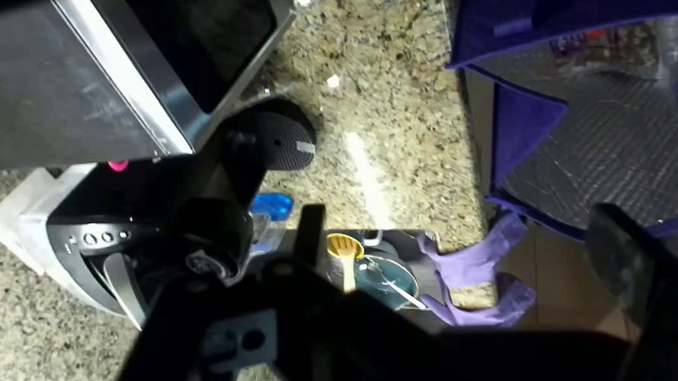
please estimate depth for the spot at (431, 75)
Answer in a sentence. The estimated depth of the spot at (431, 75) from the camera is 62.9 centimeters.
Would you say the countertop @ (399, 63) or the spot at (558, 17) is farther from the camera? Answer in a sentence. Comparing how far the countertop @ (399, 63) and the spot at (558, 17) are from the camera, the farther is the countertop @ (399, 63).
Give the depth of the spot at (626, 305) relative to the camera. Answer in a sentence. In camera coordinates, the spot at (626, 305) has a depth of 13.3 centimeters.
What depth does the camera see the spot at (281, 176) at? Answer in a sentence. The image puts the spot at (281, 176) at a depth of 85.9 centimeters.
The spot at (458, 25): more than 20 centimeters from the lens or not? Yes.
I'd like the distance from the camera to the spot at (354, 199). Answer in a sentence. The spot at (354, 199) is at a depth of 85.1 centimeters.
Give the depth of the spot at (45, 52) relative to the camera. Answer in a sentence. The spot at (45, 52) appears at a camera distance of 36.8 centimeters.
